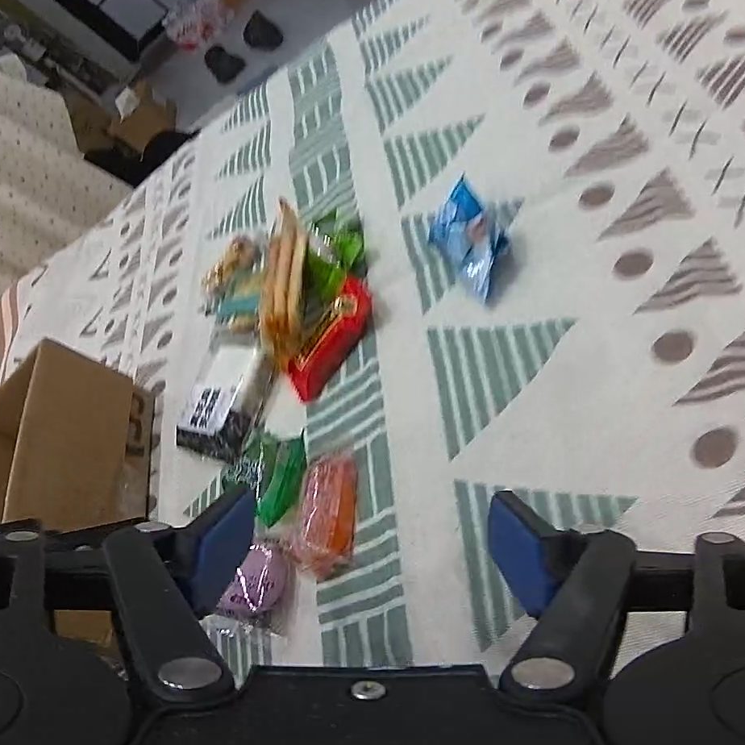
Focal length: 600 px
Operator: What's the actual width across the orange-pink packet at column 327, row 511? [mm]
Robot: 29 millimetres.
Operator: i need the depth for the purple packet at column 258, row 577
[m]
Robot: 0.271 metres.
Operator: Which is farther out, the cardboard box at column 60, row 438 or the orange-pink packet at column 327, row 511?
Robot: The cardboard box.
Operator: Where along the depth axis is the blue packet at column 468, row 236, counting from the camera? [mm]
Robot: 285 millimetres.
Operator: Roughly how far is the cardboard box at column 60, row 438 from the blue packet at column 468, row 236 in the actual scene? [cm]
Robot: 26.7 centimetres.
